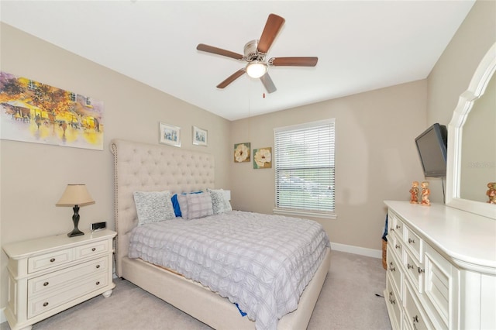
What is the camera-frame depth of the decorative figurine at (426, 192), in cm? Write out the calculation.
Opposite edges: (425, 181), (425, 205)
Physical size across the line of sight ≈ 24.8 cm
Size in pixels = 205 - 181 = 24 px
Focal length ≈ 190 px
Depth = focal length · physical size / size in pixels = 190 · 24.8 / 24 = 196.3 cm
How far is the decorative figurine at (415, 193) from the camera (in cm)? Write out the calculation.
Opposite edges: (415, 181), (413, 203)
Physical size across the line of sight ≈ 25.6 cm
Size in pixels = √((415 - 413)² + (203 - 181)²) = 22 px
Depth = focal length · physical size / size in pixels = 190 · 25.6 / 22 = 221.1 cm
